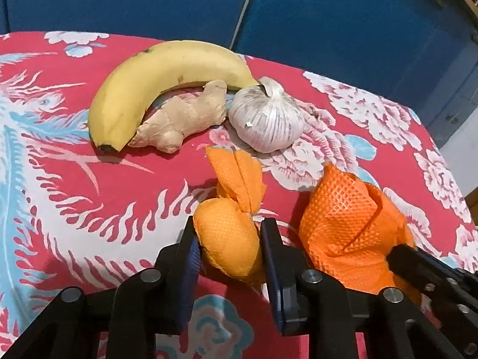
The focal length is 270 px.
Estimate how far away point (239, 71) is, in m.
0.211
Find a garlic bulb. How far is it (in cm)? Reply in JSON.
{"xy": [265, 115], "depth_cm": 17.1}
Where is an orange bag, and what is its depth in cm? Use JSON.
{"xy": [352, 225], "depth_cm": 13.2}
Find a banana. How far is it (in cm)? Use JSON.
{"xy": [174, 64], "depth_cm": 18.4}
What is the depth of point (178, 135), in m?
0.160
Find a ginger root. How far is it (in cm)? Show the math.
Location: (178, 118)
Endpoints: (168, 100), (189, 135)
Apparent span = √((189 − 168)² + (135 − 100)²) = 41 px
Physical span ≈ 2.6 cm
Depth = focal length × physical span ÷ apparent span = 270 × 2.6 ÷ 41 = 17.1 cm
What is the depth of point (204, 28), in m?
0.387
